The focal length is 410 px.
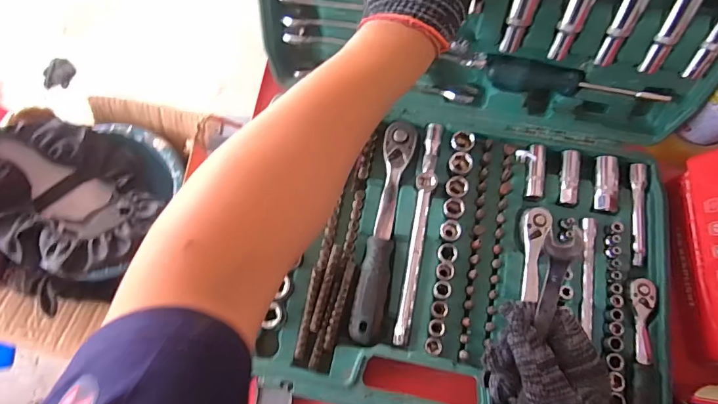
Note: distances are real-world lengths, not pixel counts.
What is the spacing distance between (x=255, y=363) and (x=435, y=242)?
0.728 feet

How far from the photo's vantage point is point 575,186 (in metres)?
0.466

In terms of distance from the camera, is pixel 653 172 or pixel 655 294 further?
pixel 653 172

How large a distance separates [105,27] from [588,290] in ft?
7.355

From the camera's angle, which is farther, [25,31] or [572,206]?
[25,31]

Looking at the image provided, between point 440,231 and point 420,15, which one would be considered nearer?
point 420,15

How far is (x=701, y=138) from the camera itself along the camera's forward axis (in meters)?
0.455

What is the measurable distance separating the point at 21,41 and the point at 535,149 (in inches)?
88.61

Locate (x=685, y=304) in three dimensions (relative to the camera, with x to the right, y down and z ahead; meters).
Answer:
(0.351, 0.111, 0.446)

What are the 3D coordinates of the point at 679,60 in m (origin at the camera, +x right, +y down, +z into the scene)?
(0.316, -0.140, 0.409)

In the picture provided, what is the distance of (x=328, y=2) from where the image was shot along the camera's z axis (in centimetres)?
44.0

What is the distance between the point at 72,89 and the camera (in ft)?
5.700

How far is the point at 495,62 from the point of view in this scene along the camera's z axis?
0.448m

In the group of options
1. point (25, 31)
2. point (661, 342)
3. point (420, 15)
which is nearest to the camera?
point (420, 15)

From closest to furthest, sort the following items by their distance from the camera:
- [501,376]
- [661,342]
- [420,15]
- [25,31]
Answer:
[420,15], [501,376], [661,342], [25,31]

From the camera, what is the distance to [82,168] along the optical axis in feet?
1.847

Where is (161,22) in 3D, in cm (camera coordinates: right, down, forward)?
(-94.4, -85.9, 198.4)

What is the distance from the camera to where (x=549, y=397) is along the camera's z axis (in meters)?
0.313

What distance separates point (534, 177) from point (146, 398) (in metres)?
0.427

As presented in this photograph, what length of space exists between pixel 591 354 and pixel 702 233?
205 mm

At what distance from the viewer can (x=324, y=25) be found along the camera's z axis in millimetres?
455

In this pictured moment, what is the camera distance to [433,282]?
44.1 cm

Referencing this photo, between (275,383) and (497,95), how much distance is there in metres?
0.384
